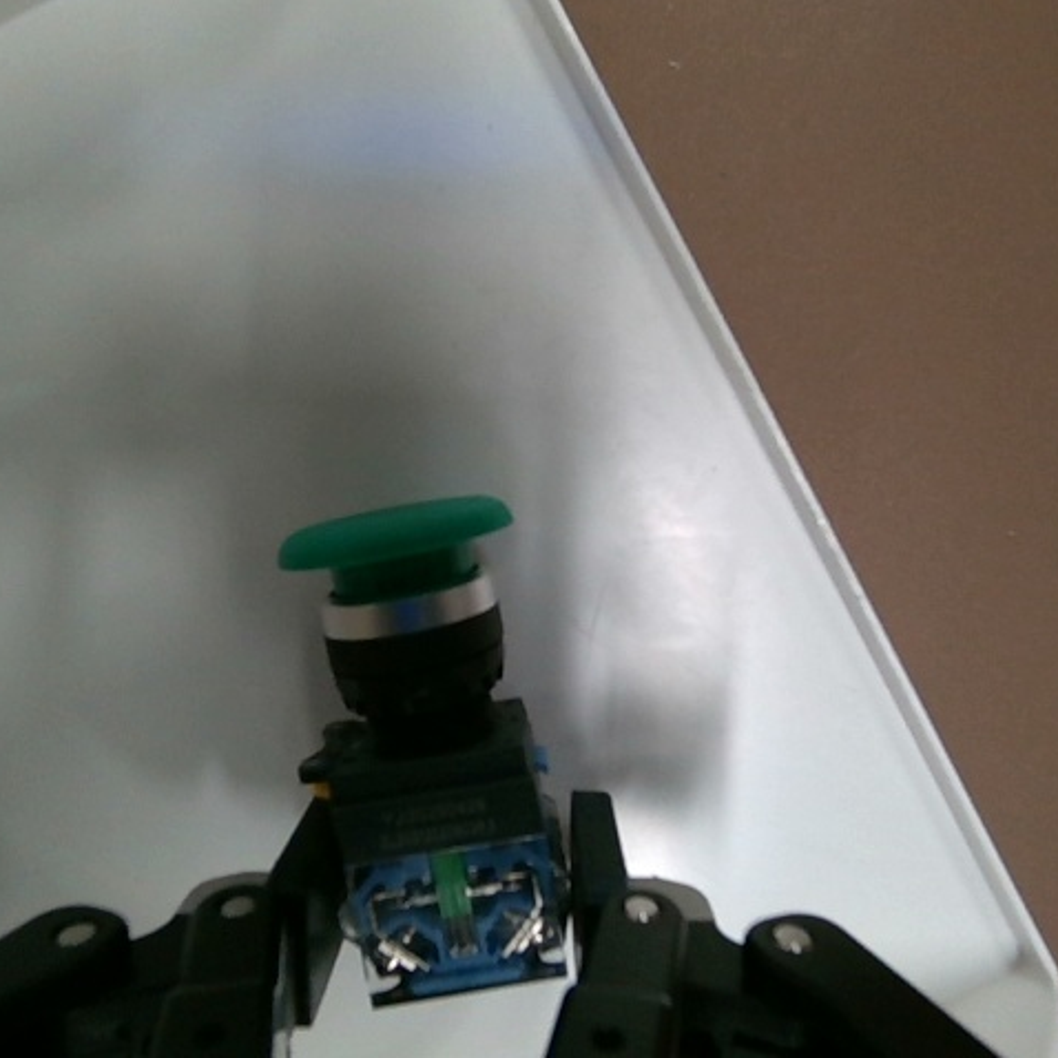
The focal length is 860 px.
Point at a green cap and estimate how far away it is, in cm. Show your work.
Pixel: (403, 550)
Edge pixels: (288, 570), (475, 538)
Apparent size = √((475 − 288)² + (570 − 538)²) = 190 px
True size ≈ 3.1 cm
Distance from the camera = focal length × true size / apparent size = 860 × 3.1 / 190 = 14.0 cm
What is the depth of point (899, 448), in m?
0.23
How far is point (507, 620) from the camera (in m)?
0.20
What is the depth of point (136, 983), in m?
0.11
